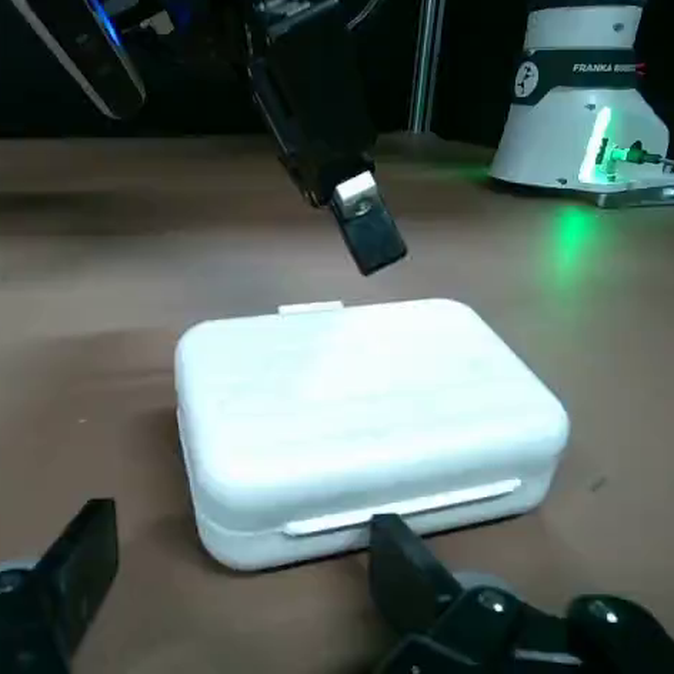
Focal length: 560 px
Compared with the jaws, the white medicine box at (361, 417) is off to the right.
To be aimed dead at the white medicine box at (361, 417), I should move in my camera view up.
